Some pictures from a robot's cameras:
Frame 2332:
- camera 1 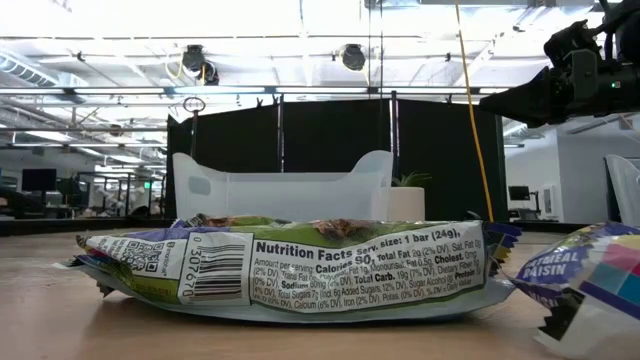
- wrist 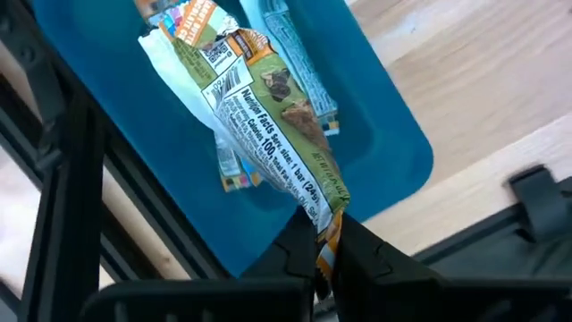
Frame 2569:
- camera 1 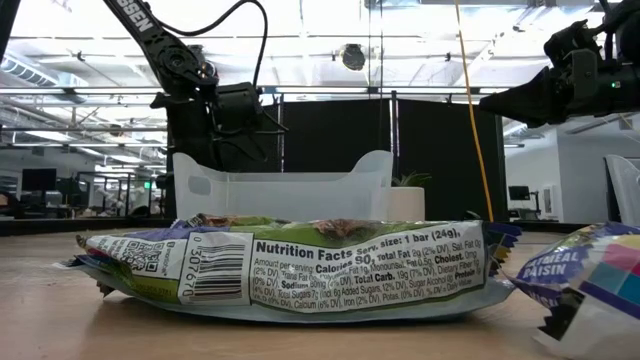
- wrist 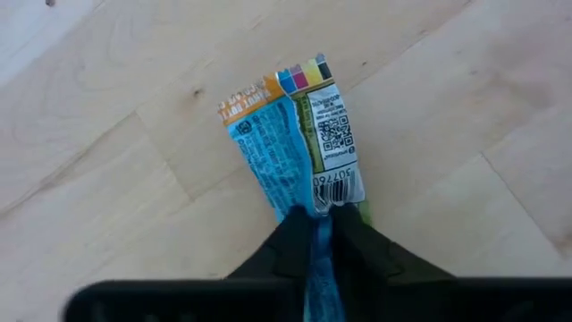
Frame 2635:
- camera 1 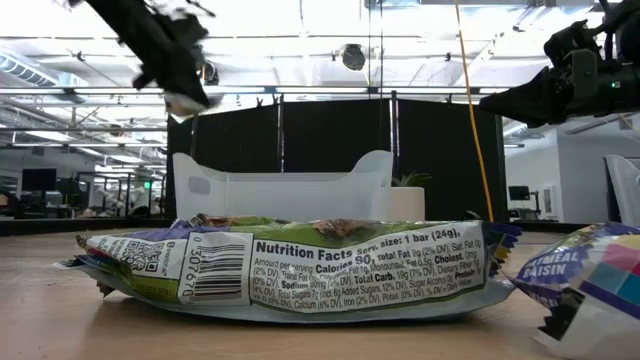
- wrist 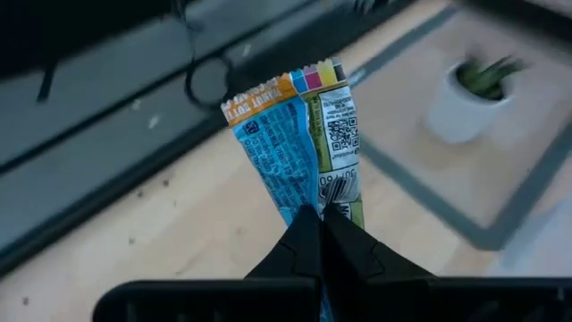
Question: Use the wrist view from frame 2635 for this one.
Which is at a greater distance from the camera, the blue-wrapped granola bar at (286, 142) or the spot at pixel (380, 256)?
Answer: the blue-wrapped granola bar at (286, 142)

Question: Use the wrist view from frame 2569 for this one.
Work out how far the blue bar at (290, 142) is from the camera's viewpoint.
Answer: approx. 9.3 cm

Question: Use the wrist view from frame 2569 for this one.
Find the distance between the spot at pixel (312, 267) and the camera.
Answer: approx. 9.2 cm

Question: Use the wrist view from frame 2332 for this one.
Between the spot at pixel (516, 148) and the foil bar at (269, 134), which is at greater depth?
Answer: the spot at pixel (516, 148)

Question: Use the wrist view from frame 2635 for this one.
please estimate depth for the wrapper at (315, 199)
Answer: approx. 10.2 cm

